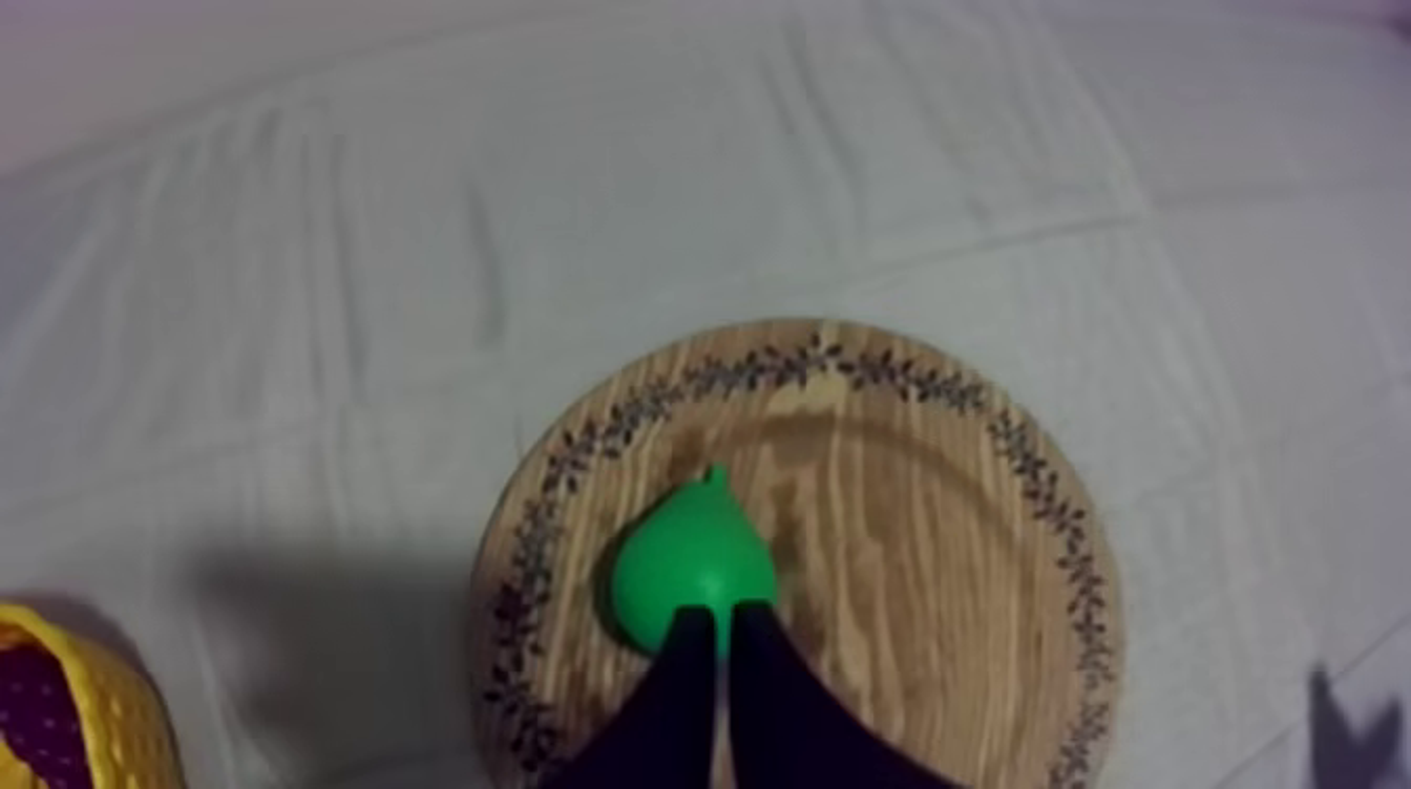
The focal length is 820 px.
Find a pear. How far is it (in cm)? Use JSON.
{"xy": [685, 559], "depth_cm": 35.0}
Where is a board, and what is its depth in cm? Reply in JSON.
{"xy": [948, 569], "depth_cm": 39.8}
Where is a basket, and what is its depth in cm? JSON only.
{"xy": [97, 722], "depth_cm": 22.9}
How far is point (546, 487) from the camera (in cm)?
39.2
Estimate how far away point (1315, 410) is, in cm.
46.1
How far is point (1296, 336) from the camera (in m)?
0.479
